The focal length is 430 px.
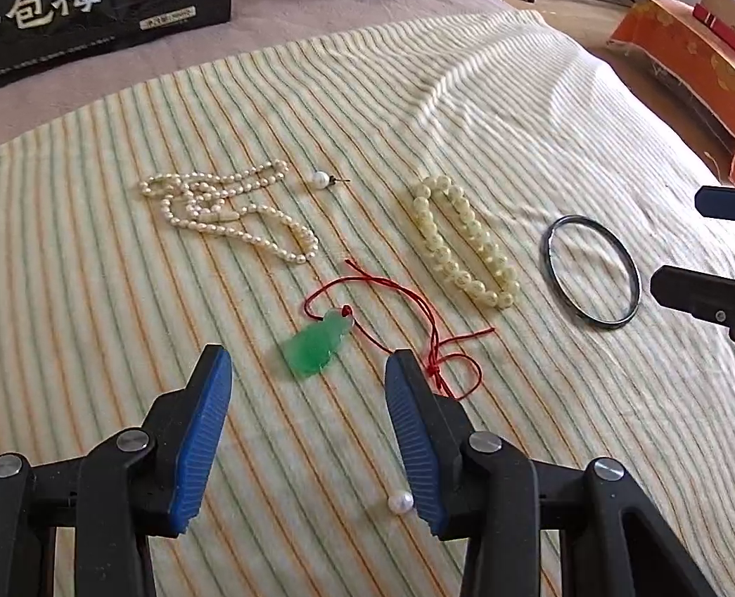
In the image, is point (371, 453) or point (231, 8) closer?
point (371, 453)

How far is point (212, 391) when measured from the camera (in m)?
0.096

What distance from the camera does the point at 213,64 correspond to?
0.244 m

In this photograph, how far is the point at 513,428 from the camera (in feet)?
0.543

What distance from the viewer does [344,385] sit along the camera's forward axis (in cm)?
16.2

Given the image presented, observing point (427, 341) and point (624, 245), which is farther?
point (624, 245)

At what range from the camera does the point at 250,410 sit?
15.0cm

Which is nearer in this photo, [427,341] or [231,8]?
[427,341]

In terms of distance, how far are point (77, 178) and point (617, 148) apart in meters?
0.375

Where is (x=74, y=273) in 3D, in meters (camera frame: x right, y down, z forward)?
(-0.126, -0.008, 0.158)

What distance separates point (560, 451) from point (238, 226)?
174mm

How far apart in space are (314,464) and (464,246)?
12.2 centimetres

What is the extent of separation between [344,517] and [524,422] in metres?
0.081

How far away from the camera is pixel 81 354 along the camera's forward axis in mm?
143

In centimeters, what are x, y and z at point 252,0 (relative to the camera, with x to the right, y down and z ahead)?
(-9.8, -27.3, 32.1)

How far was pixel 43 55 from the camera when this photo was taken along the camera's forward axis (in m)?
0.219

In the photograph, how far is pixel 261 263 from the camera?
0.180 meters

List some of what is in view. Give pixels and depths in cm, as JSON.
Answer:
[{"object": "bed", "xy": [618, 143], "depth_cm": 29.7}, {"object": "green pendant", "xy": [317, 349], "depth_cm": 16.6}]
